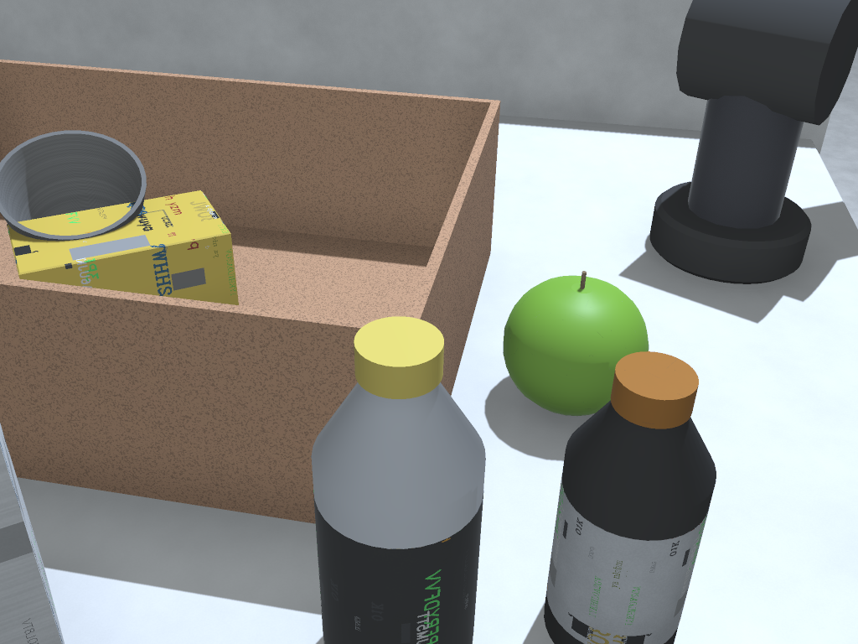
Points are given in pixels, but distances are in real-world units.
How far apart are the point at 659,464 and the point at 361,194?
403 mm

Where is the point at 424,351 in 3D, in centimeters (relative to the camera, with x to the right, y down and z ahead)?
(-0.2, 1.0, 29.3)

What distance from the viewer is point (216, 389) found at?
412mm

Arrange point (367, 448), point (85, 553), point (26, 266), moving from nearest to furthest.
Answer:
point (367, 448) → point (85, 553) → point (26, 266)

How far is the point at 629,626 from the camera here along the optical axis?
1.178 ft

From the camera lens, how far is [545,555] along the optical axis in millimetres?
432

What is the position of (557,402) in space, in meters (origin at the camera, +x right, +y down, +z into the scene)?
(0.071, 0.044, 0.493)

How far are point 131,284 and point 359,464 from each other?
29.9 centimetres

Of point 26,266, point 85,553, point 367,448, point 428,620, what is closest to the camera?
point 367,448

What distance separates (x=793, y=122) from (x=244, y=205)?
1.328 feet

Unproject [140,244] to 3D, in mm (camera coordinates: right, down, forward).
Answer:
(-174, -47, 543)

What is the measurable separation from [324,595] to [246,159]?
0.415 m

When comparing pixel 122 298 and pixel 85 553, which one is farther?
pixel 85 553

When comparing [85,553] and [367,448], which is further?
[85,553]

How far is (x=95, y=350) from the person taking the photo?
1.354 ft

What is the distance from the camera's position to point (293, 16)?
36.44 inches

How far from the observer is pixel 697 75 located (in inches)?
24.16

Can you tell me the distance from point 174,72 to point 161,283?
0.507 metres

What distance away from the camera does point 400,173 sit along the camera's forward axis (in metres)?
0.660

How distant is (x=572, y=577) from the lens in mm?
361

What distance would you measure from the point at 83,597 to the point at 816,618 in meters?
0.331

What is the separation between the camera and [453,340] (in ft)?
1.693
